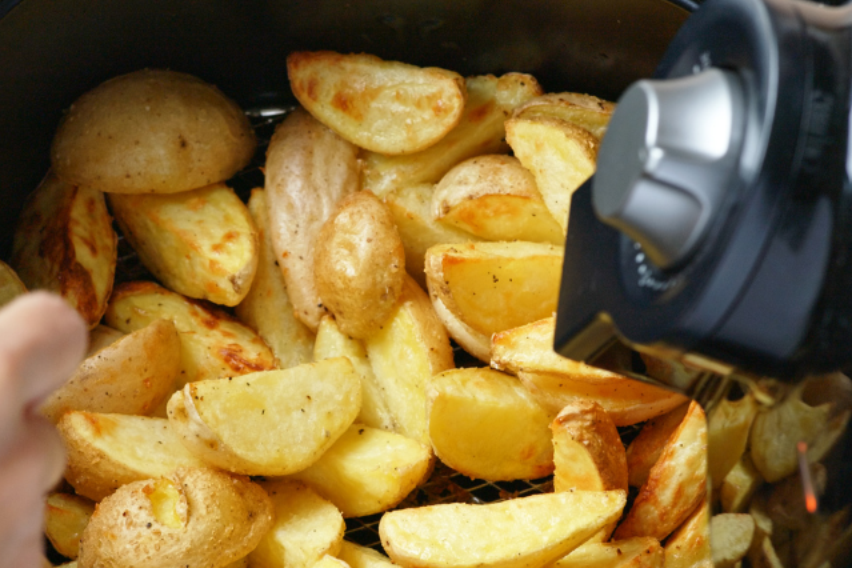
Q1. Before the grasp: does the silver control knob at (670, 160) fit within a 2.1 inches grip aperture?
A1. yes

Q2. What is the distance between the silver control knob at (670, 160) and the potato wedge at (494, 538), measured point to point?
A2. 5 inches

